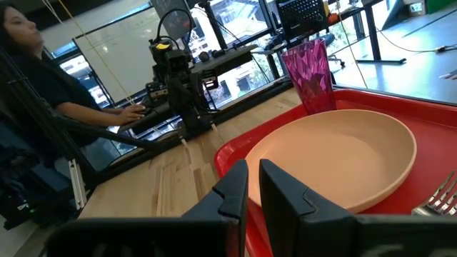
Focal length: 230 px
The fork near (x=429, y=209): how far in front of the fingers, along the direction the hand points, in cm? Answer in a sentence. The along-axis distance from the fingertips to the fork near (x=429, y=209) works out to 10.4 centimeters.
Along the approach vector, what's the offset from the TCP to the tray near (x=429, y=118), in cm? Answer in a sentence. Only counting the approach direction, the tray near (x=429, y=118) is forward of the fingertip plane by 25.0 centimeters.
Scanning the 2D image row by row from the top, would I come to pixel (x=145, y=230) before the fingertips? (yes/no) No.
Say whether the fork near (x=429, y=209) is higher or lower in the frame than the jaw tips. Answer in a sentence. The fork near (x=429, y=209) is lower in the frame.
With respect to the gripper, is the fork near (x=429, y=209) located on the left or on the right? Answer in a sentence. In this image, the fork near (x=429, y=209) sits on the gripper's right.
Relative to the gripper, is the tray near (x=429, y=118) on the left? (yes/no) No.
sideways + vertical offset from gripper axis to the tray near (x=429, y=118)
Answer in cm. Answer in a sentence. To line the gripper up with the tray near (x=429, y=118) in its own frame, it should move 29.9 centimeters right and 5.5 centimeters down.
